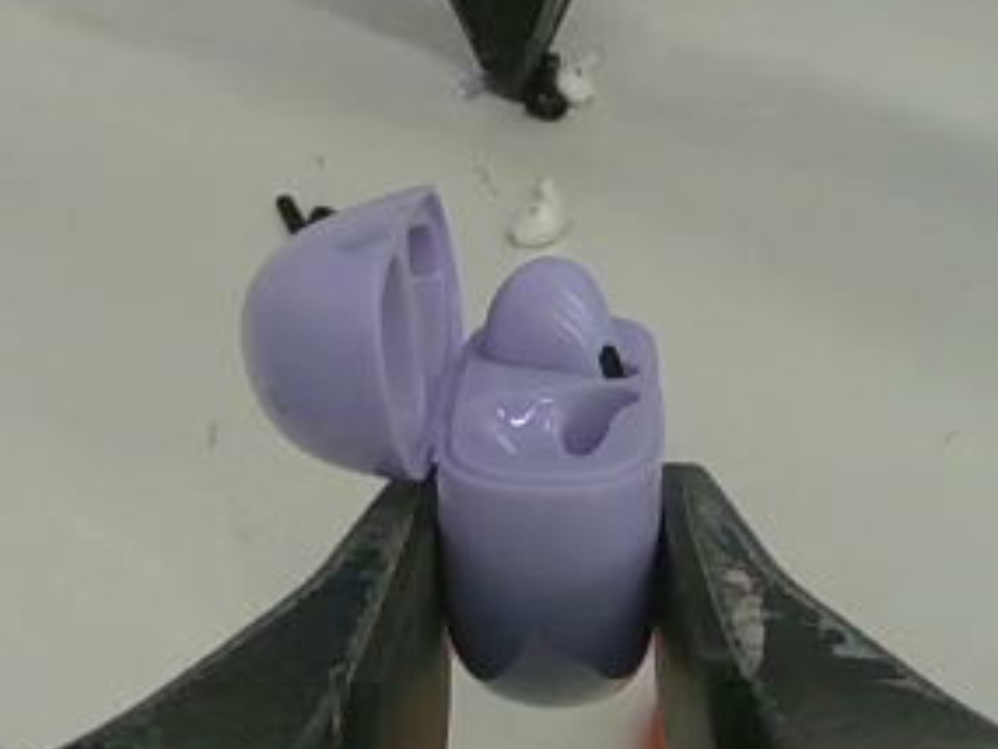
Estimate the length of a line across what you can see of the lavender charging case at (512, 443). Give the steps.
Physical size ≈ 4.5 cm
Endpoints: (334, 219), (650, 616)
Apparent size = √((650 - 334)² + (616 - 219)²) = 507 px
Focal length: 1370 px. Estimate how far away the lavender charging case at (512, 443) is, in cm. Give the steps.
Distance = focal length × physical size / apparent size = 1370 × 4.5 / 507 = 12.2 cm
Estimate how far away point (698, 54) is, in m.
0.528
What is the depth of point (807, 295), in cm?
43.2
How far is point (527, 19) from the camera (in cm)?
46.9
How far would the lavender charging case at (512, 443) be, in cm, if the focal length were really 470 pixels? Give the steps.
Distance = focal length × physical size / apparent size = 470 × 4.5 / 507 = 4.2 cm
